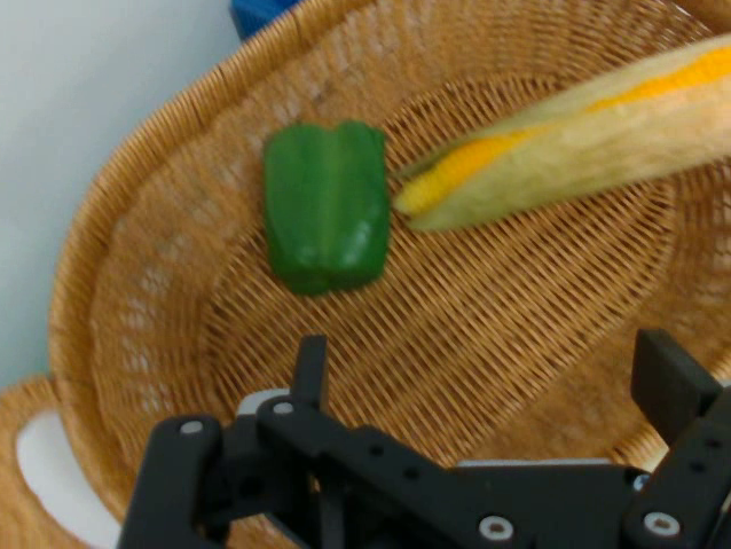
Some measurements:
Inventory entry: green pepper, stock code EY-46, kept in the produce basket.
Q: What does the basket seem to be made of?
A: Woven wicker
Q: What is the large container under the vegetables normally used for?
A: Holding or carrying things
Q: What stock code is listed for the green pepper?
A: EY-46
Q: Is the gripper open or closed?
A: Open
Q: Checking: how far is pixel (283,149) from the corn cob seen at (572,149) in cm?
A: 13.2 cm
